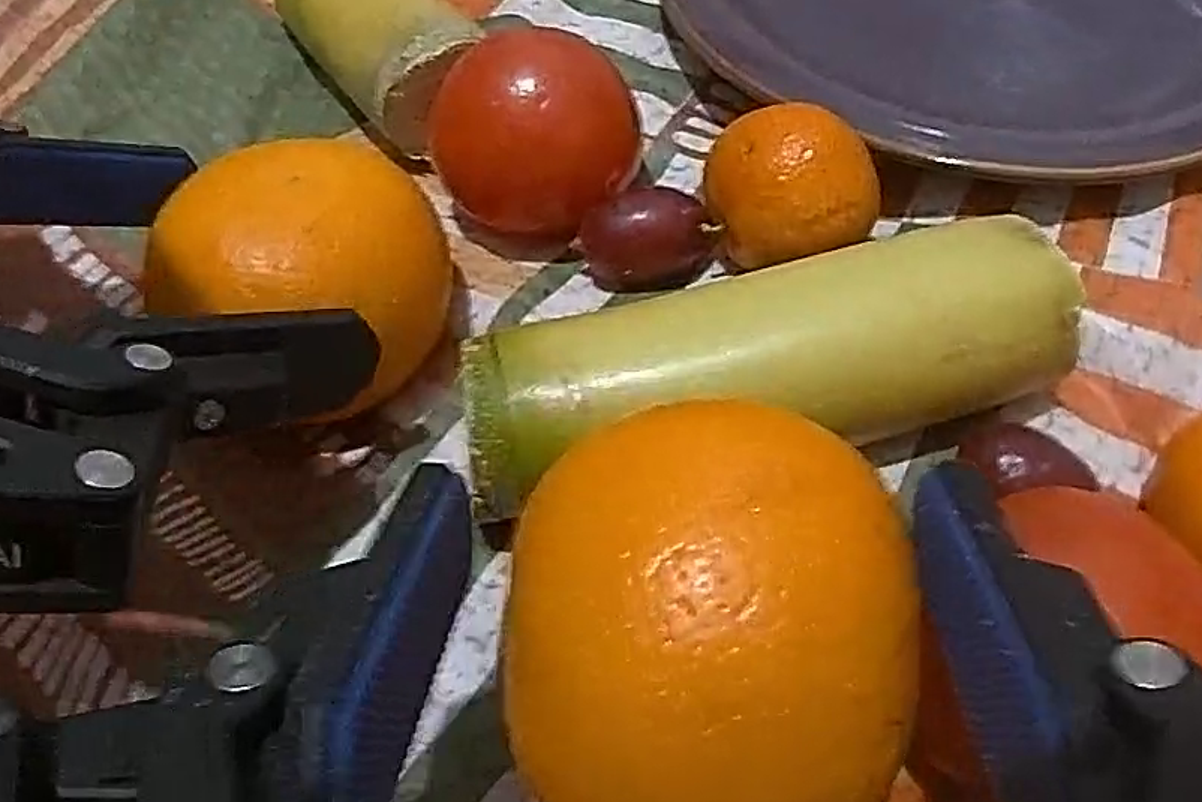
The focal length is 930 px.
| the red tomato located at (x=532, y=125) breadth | 4.5 centimetres |
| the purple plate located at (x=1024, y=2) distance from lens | 25.1 centimetres |
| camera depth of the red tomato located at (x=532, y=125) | 19.0 centimetres |
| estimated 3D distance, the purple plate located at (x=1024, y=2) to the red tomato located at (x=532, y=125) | 15.2 centimetres |
